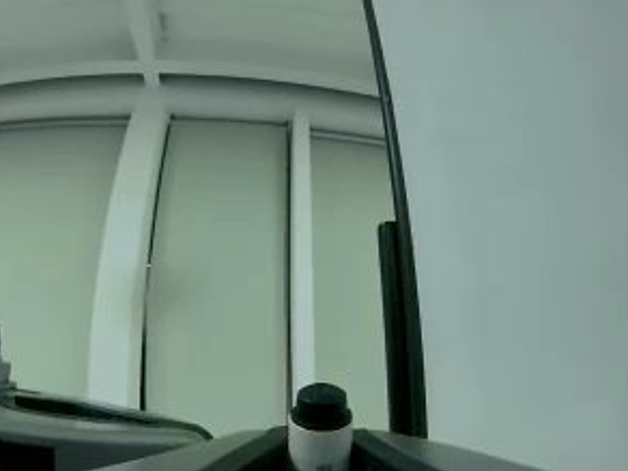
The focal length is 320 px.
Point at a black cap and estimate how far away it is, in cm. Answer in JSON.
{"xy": [323, 409], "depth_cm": 8.5}
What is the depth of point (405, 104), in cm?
25.7
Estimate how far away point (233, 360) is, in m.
1.775
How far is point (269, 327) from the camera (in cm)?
185.5
